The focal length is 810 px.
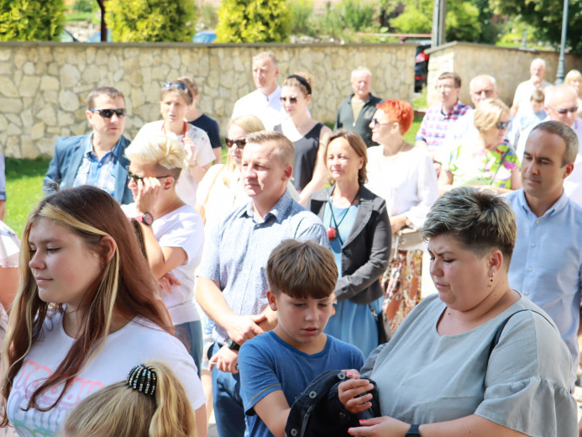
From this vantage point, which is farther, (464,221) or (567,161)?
(567,161)

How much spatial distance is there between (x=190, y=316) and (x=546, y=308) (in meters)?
1.93

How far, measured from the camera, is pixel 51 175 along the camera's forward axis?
19.8 feet

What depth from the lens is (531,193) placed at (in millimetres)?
4018

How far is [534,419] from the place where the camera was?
2223 millimetres

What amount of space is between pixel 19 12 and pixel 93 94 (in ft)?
29.1

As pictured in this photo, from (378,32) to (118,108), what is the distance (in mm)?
26743

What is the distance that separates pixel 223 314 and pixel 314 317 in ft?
3.04

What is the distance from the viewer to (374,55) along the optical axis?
63.2 ft

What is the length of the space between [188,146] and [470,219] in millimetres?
4634

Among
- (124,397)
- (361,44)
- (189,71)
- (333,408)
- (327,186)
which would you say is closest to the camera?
(124,397)

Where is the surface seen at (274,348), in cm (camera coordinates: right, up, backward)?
(-6, -50, -310)

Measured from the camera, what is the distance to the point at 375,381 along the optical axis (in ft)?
8.37

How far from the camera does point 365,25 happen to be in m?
32.0

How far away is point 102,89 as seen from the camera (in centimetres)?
605

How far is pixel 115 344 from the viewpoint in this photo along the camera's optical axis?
8.37 feet

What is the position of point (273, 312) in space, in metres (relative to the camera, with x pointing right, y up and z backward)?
(-0.08, -0.45, -3.85)

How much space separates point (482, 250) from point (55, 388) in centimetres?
137

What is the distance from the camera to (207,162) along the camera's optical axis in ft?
23.0

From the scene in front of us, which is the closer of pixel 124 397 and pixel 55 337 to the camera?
pixel 124 397

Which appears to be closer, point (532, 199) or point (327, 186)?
point (532, 199)

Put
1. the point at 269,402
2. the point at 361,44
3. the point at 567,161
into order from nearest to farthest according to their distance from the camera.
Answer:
the point at 269,402 < the point at 567,161 < the point at 361,44

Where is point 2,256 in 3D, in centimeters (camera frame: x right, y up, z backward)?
(-131, -17, -365)
